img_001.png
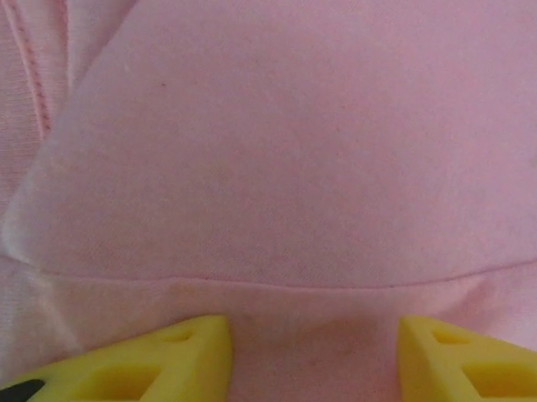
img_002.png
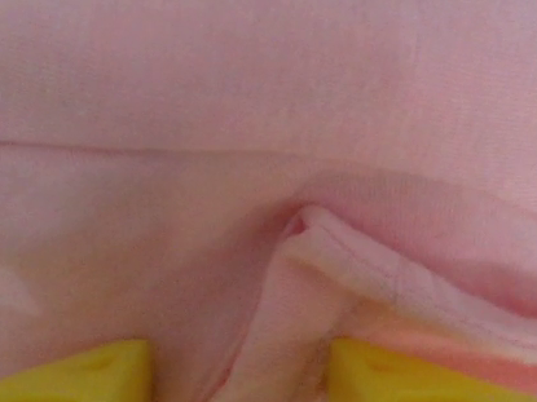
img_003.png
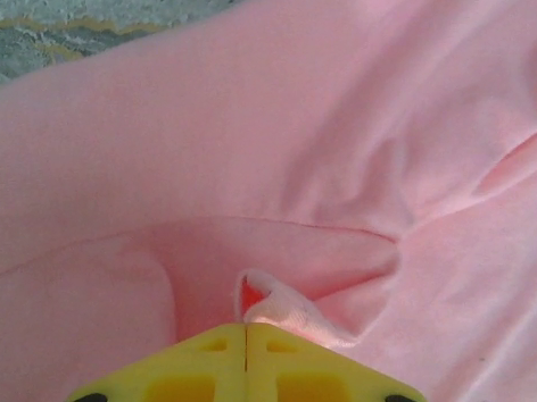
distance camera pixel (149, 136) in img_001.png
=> It's roughly 89 mm from the lens.
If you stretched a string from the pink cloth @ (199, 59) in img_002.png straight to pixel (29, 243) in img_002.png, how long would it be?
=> That's roughly 42 mm.
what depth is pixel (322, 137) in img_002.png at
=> Roughly 83 mm from the viewpoint.
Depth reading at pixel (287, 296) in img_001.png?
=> It's about 95 mm away.
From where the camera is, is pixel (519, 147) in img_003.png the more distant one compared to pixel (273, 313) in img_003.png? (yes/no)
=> Yes
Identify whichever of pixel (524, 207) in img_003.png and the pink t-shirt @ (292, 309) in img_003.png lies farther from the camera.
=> Pixel (524, 207) in img_003.png is deeper.
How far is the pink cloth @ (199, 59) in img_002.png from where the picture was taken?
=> It's about 76 mm away.
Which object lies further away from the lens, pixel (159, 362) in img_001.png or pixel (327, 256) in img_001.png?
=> Pixel (327, 256) in img_001.png is farther.
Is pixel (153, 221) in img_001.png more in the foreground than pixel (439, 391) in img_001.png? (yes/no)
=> No
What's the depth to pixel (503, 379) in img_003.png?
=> Somewhere near 177 mm.
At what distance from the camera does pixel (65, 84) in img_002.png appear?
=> Around 74 mm.
